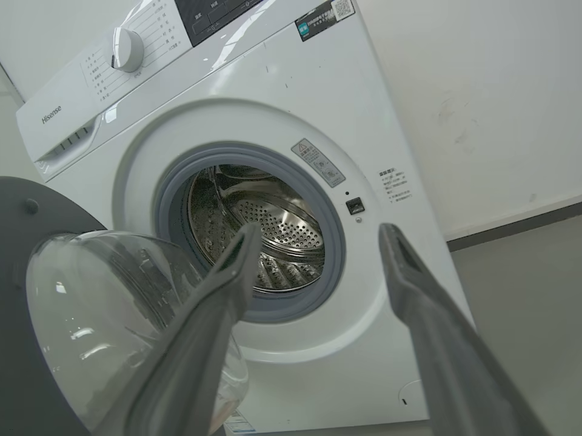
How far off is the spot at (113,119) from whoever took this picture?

47.3 centimetres.

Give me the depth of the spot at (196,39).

39.0 centimetres.

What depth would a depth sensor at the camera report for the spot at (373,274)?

47.4 centimetres.

